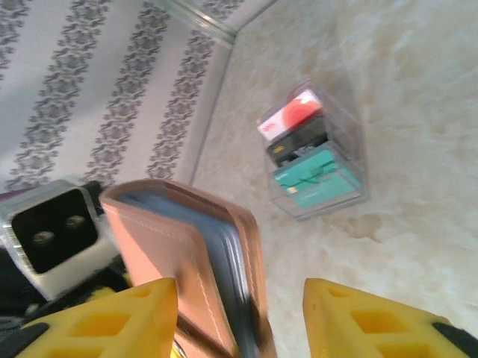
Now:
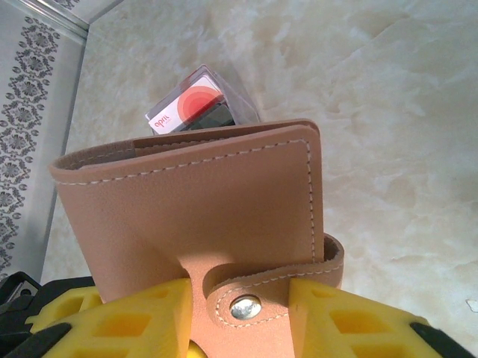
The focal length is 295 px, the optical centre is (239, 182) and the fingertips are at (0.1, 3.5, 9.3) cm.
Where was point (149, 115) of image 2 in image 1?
[260, 120]
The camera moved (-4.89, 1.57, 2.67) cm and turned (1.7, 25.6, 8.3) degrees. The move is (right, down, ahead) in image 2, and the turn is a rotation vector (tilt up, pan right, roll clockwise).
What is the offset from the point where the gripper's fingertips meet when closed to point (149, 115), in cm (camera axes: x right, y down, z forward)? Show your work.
Same point in image 1: (260, 120)
Lens distortion: small
Corrected for the turn = (260, 120) rotated by (-1.7, -25.6, -8.3) degrees = (114, 132)
Shift in x = 114 - 149 = -35 px
Pixels from centre = 114 - 239 = -125 px
Depth = (focal length * move right - pixels from centre * move ahead) / shift = (295 * (-4.89) - (-125) * 2.67) / (-35) = (-1442.55 - (-333.75)) / (-35) = -1108.8 / (-35) = 31.7 cm
Right of the camera = (x - centre x) * depth / focal length = (149 - 239) * 31.7 / 295 = -9.7 cm
Down from the camera = (y - centre y) * depth / focal length = (115 - 182) * 31.7 / 295 = -7.2 cm
From the fingertips = (right, down, depth) - fingertips = (-9.7, -7.2, 31.7) - (0.1, 3.5, 9.3) = (-9.8, -10.7, 22.4) cm
Between the fingers? no
